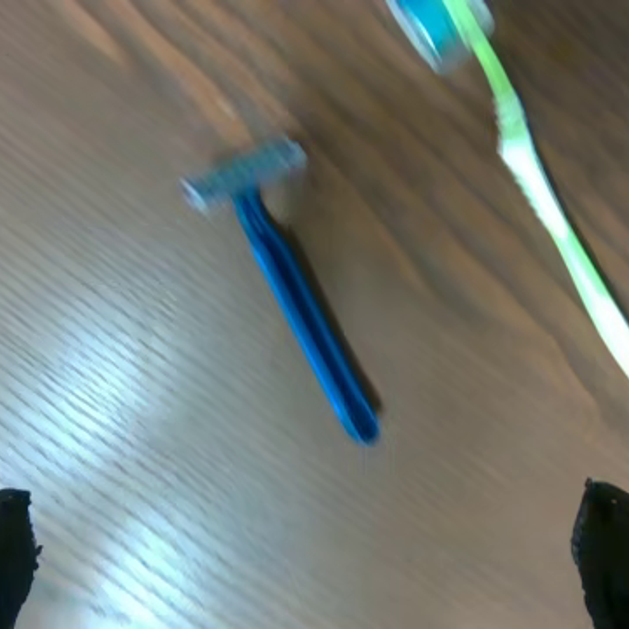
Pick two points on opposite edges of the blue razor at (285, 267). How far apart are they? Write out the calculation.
Real span ≈ 11.5 cm
Endpoints: (238, 158), (362, 443)
Span in the image = √((362 − 238)² + (443 − 158)²) = 311 px
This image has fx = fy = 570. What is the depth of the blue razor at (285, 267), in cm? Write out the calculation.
Depth = focal length × real span ÷ span in the image = 570 × 11.5 ÷ 311 = 21.1 cm
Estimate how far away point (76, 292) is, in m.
0.21
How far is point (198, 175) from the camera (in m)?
0.20
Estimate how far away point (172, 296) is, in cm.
21.3
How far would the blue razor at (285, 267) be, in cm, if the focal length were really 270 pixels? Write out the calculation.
Depth = focal length × real span ÷ span in the image = 270 × 11.5 ÷ 311 = 10.0 cm
